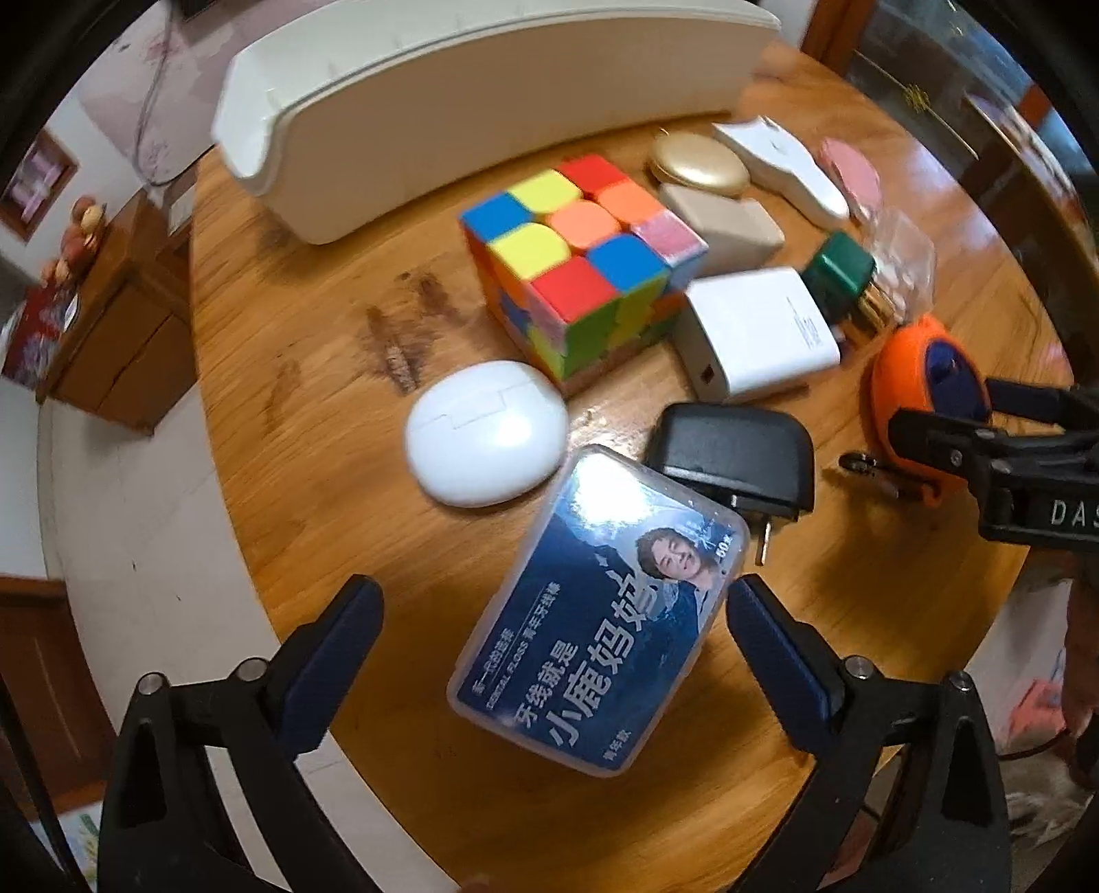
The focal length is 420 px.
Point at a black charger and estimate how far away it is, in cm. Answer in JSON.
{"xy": [735, 460], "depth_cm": 12.2}
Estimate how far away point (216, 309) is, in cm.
16.9
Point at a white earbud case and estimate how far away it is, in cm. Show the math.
Location: (488, 432)
Edge pixels: (408, 463), (565, 406)
Apparent size = √((565 − 408)² + (463 − 406)²) = 167 px
Physical size ≈ 5.4 cm
Distance = focal length × physical size ÷ apparent size = 420 × 5.4 ÷ 167 = 13.6 cm
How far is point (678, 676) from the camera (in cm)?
9.9
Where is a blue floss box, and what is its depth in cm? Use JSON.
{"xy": [597, 611], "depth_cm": 10.2}
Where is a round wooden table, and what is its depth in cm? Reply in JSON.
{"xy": [288, 358], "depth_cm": 16.0}
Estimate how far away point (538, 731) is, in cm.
9.6
